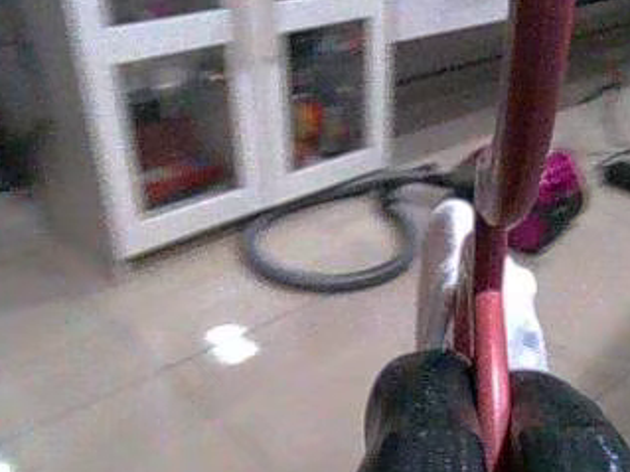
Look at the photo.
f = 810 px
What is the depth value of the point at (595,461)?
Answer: 65mm.
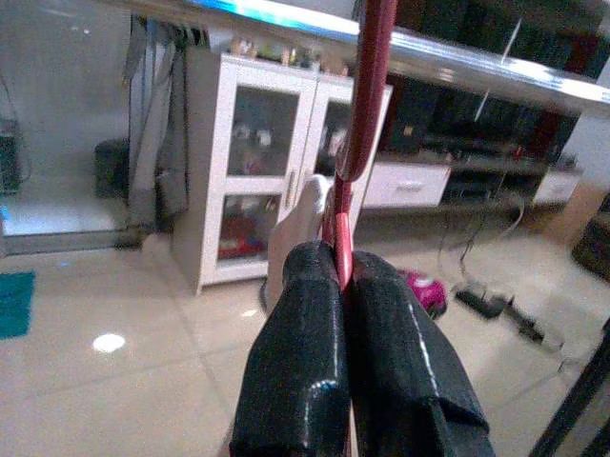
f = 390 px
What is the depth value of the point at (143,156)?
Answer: 1306mm.
